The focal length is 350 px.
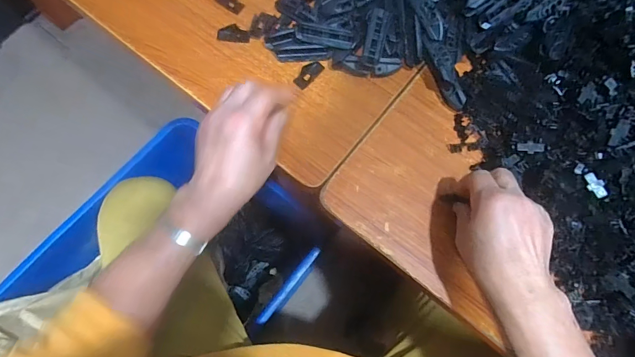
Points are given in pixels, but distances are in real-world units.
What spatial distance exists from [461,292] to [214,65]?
396 millimetres

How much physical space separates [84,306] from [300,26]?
1.191ft

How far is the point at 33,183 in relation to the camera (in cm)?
113.4

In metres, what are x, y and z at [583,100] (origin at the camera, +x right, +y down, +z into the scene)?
(0.266, -0.078, 0.358)

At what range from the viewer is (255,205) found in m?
0.879

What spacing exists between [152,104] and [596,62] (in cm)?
130.3

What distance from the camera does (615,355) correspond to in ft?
1.144

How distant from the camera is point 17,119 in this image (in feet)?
3.763

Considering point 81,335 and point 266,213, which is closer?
point 81,335

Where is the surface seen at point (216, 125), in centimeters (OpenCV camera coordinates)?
(-9.0, -4.8, 31.6)

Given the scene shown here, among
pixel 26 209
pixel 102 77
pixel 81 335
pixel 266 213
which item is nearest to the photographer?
pixel 81 335

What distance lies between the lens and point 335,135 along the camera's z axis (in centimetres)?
42.9

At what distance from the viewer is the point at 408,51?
0.445 m

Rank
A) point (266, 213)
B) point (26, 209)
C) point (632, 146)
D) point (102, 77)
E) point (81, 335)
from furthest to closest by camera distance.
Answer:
point (102, 77) → point (26, 209) → point (266, 213) → point (632, 146) → point (81, 335)

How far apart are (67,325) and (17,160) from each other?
1157mm

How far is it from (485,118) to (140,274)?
401 mm

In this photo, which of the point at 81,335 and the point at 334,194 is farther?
the point at 334,194

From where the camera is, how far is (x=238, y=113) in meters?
0.315

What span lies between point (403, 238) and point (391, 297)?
570 mm

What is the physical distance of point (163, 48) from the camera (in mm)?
464

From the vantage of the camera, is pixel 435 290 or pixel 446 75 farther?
pixel 446 75

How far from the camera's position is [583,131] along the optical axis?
36.1 cm

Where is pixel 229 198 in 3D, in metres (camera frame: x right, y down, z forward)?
(-0.079, 0.018, 0.318)
